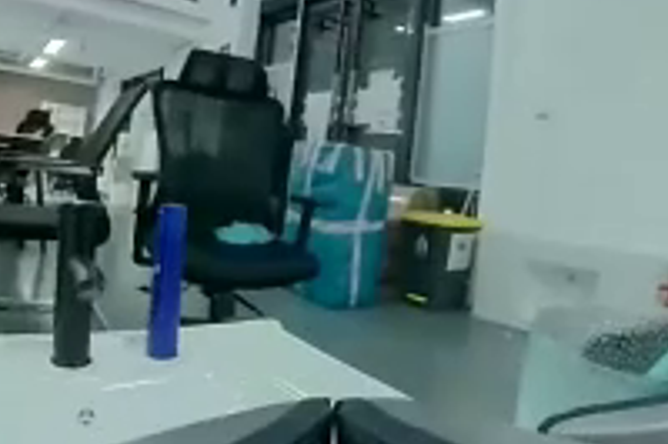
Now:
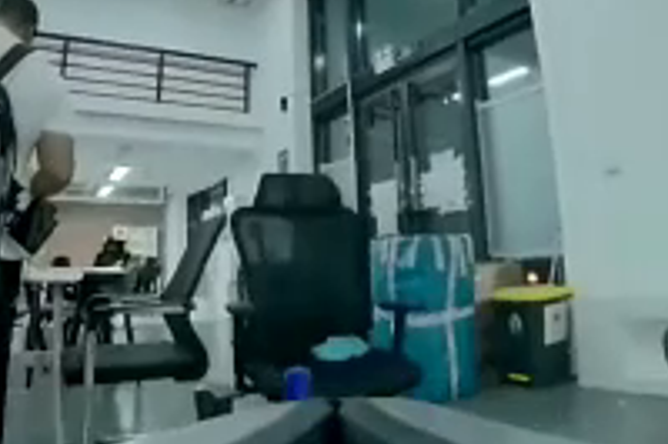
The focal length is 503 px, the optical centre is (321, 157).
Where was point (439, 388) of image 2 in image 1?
[337, 291]
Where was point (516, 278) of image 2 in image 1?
[430, 204]
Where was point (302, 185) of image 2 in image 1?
[230, 67]
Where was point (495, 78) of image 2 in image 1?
[450, 8]
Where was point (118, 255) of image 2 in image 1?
[40, 125]
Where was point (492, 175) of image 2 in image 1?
[427, 102]
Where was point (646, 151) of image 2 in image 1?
[580, 104]
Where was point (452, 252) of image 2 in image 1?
[373, 165]
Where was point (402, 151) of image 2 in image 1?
[343, 64]
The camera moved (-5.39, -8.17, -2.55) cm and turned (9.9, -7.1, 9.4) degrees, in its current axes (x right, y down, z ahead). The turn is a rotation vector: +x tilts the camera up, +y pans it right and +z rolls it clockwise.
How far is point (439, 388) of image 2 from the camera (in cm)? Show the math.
Match in image 1: (337, 291)
Lens distortion: too large to triangulate
Estimated depth: about 238.6 cm
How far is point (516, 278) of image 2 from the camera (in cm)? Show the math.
Match in image 1: (430, 204)
Lens distortion: too large to triangulate
Estimated depth: about 318.1 cm
